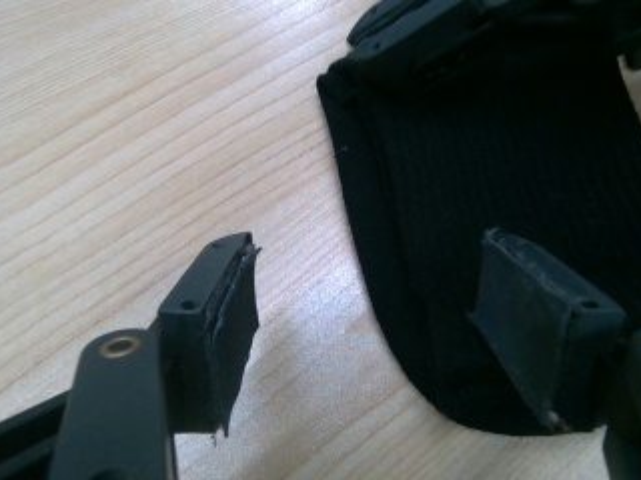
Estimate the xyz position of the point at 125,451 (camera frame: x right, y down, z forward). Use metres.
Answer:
(-0.021, 0.022, 0.045)

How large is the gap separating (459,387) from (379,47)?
96 mm

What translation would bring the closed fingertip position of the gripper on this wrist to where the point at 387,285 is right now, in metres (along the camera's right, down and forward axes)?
(0.009, 0.005, 0.005)

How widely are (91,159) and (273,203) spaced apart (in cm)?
6.9

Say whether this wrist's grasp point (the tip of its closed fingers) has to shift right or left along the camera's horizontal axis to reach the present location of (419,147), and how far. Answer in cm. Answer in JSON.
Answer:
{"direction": "right", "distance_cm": 2.1}

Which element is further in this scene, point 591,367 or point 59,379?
point 59,379

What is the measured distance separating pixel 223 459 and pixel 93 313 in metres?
0.058

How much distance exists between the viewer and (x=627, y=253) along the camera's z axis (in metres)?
0.108

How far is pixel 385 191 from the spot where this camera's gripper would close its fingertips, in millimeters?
31

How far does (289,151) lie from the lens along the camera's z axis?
6.03 inches

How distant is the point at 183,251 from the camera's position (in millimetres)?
138

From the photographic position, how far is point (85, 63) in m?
0.175

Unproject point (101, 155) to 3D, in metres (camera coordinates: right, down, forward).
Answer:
(-0.078, -0.030, 0.155)

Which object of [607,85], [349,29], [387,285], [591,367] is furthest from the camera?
[349,29]

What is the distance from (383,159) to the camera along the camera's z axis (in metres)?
0.137

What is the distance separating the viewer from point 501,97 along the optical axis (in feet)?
0.463

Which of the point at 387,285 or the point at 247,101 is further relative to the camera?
the point at 247,101

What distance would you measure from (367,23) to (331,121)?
3.4 centimetres

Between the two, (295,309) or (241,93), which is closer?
(295,309)

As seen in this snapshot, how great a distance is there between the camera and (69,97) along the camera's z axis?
0.548 feet

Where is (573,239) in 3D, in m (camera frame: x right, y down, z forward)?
(0.066, 0.000, 0.113)

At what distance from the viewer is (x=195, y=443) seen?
4.49 inches

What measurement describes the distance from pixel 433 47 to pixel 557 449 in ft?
0.360

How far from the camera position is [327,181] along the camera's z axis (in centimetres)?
14.6

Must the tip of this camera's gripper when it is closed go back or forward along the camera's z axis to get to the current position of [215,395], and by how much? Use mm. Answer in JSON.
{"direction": "back", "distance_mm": 47}

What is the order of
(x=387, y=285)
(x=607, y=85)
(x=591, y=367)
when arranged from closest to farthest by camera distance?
1. (x=591, y=367)
2. (x=387, y=285)
3. (x=607, y=85)

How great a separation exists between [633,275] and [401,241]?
0.057 m
